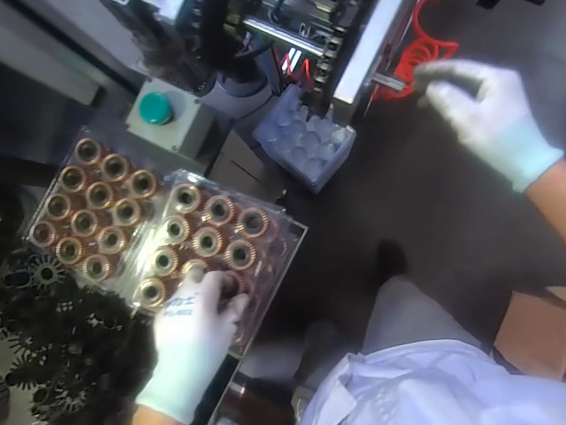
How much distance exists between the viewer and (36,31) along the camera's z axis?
29.9cm

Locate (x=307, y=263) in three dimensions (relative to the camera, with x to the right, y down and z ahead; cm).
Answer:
(11.4, 23.4, 147.7)

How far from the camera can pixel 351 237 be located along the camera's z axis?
144.7 cm

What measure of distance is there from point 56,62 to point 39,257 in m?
0.278

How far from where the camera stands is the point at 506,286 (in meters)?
1.173

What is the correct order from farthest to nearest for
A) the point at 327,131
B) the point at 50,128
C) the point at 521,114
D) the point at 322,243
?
the point at 322,243 → the point at 327,131 → the point at 50,128 → the point at 521,114

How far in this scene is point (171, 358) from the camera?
0.320 m

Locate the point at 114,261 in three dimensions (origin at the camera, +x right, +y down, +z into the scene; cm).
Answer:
(-23.6, 6.8, 45.1)

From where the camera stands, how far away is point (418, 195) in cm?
131.7

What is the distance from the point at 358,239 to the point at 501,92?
1169mm

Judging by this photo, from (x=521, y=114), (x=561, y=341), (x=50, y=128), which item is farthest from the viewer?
(x=561, y=341)

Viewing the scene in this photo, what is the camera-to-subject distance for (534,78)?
119.2cm

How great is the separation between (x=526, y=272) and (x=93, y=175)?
1.331 m

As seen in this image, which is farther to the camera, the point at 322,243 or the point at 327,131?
the point at 322,243

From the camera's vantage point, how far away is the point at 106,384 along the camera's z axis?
0.433 meters

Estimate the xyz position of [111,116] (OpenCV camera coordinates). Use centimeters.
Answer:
(-25.5, -14.3, 48.1)

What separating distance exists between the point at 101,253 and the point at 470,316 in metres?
1.307

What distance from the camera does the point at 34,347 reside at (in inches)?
17.82

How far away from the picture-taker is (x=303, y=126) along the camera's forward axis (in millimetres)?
770

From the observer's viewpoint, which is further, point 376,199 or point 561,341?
point 376,199

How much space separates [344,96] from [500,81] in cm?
16.7

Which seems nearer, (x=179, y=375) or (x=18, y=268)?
(x=179, y=375)

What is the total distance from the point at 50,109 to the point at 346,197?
1.129 meters
